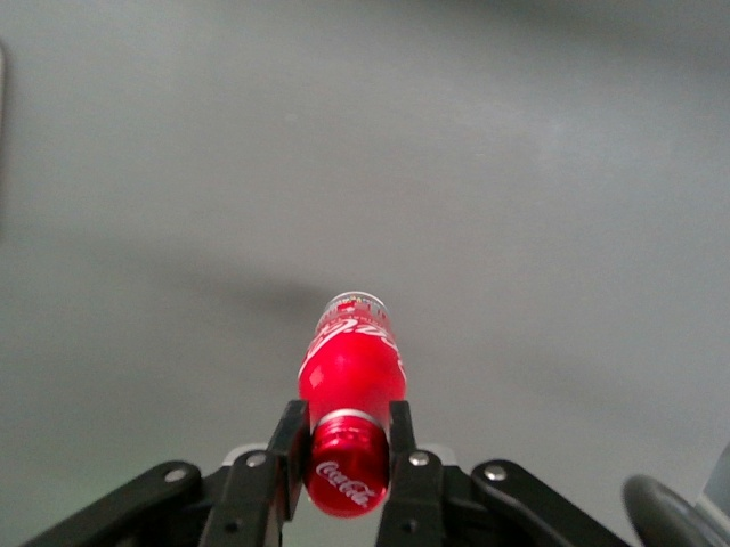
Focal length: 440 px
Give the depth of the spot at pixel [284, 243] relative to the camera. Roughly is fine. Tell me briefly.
From where the picture was taken, the spot at pixel [284, 243] is about 51 cm away.

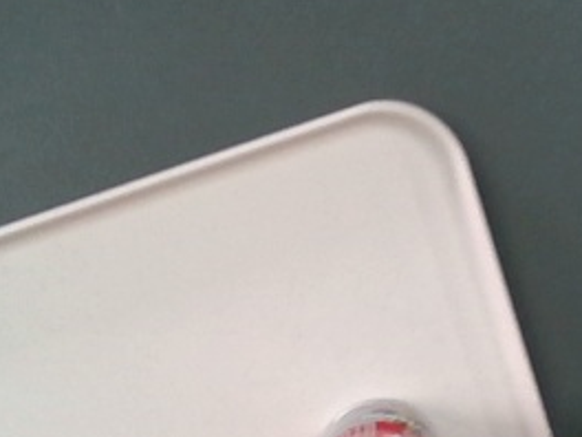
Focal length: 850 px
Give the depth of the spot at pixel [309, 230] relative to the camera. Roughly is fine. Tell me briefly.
From where the picture was taken, the spot at pixel [309, 230] is about 35 cm away.

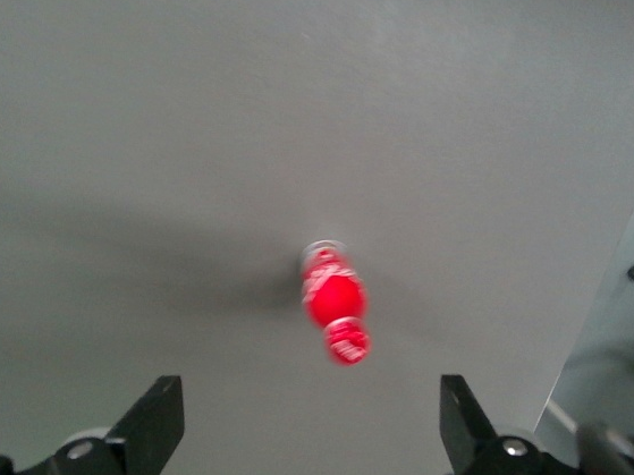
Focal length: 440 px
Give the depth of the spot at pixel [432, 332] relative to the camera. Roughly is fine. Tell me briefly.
From where the picture was taken, the spot at pixel [432, 332] is about 53 cm away.

